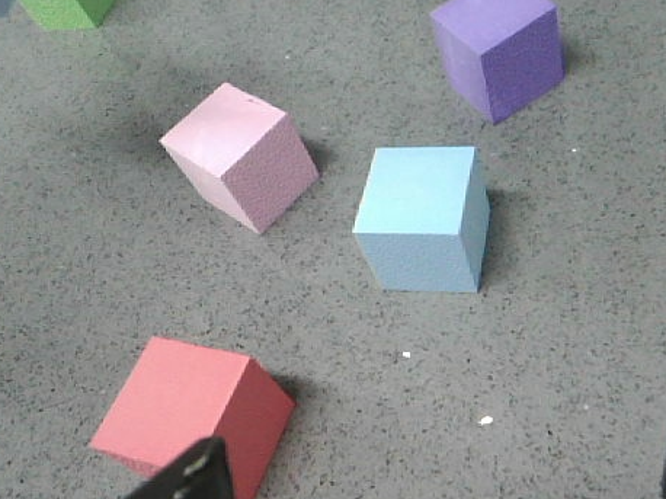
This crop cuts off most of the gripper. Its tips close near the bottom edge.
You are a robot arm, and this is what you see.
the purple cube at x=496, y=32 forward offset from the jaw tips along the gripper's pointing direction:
376 mm
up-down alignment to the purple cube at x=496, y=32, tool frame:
61 mm up
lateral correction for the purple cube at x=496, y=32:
right
